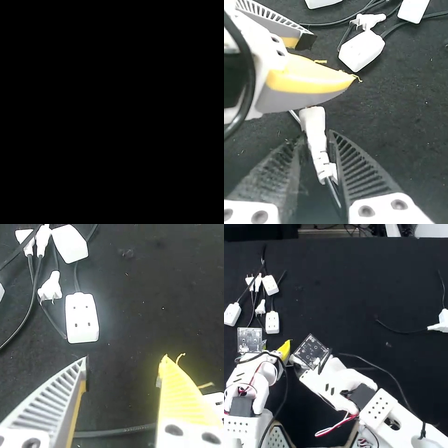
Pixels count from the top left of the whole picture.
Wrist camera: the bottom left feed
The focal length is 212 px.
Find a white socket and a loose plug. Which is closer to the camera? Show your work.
White socket: pixel (81, 316), depth ≈ 20.0 cm
Loose plug: pixel (50, 292), depth ≈ 22.4 cm
Comparison: 20.0 < 22.4
Closer to the camera: white socket
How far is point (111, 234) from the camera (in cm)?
30.0
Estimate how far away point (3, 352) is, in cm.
20.0
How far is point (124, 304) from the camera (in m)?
0.239
